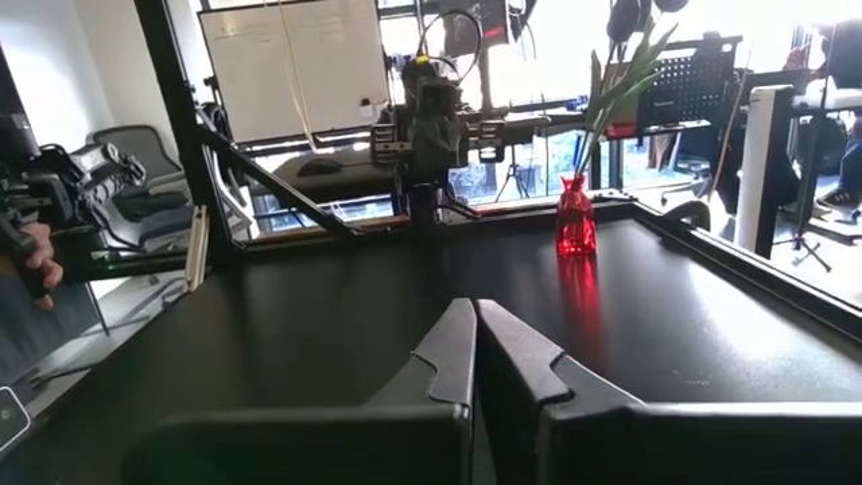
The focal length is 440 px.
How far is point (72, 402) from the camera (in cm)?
41.8
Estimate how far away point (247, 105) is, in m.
3.096
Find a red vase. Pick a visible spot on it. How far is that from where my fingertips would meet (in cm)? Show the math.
Where the fingertips would meet: at (482, 317), depth ≈ 10.9 cm
Red vase: at (575, 220), depth ≈ 61.6 cm
Ahead = object depth - fingertip depth = 61.6 - 10.9 = 50.7 cm
Right of the fingertips ≈ 18.1 cm
Down from the fingertips ≈ -5.1 cm
Straight-line distance = √(ahead² + right² + down²) = √(50.7² + 18.1² + (-5.1)²) = 54.1 cm
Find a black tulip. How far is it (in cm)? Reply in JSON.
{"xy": [624, 19], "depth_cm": 47.8}
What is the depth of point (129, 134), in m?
3.346
